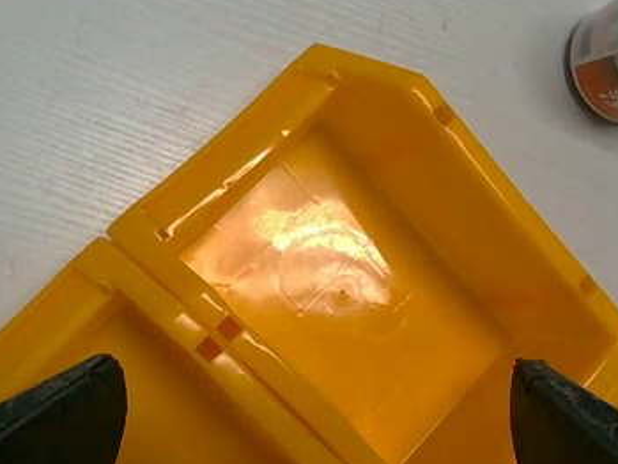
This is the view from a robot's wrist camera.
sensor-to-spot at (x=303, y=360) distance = 31.4 cm
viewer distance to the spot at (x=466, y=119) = 35.1 cm
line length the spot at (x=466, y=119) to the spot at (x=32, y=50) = 20.1 cm
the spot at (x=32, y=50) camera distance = 30.2 cm
